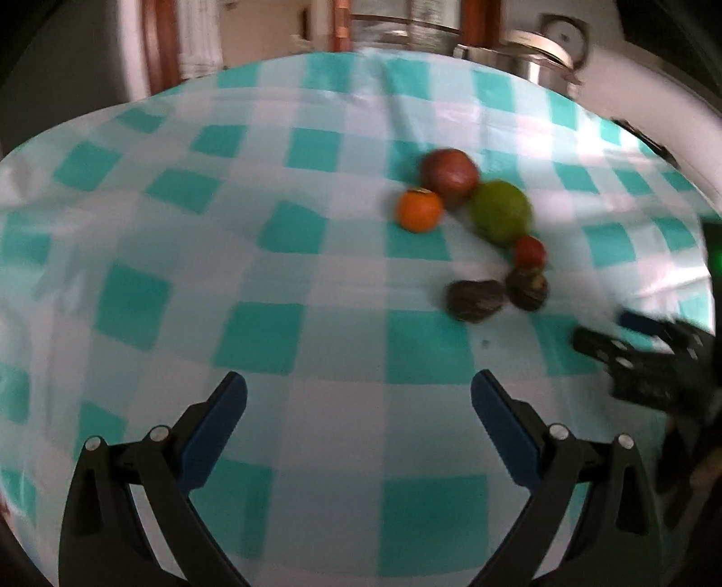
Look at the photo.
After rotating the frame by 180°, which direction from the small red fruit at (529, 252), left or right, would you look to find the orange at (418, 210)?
Right.

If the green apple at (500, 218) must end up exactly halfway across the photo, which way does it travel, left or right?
Left.

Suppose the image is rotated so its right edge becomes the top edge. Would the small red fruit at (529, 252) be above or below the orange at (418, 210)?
Above.

